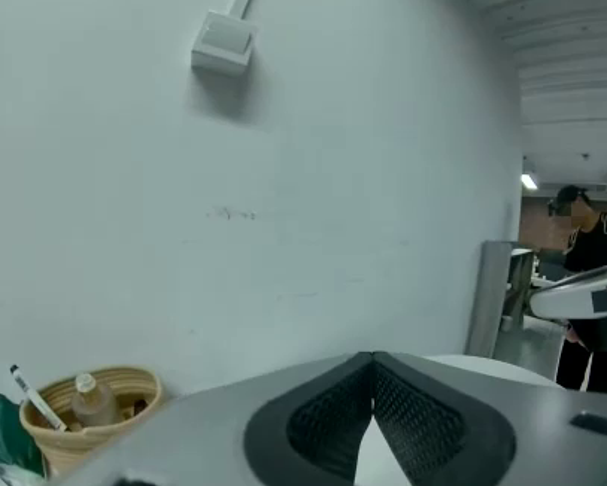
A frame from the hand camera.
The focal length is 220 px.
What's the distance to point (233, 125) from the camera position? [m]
approximately 0.357 metres

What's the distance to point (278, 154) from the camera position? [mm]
approximately 398 millimetres

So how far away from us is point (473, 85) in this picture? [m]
approximately 0.700 metres

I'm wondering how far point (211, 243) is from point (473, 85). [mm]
approximately 1187 millimetres

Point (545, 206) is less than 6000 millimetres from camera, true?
yes

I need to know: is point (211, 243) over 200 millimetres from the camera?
yes

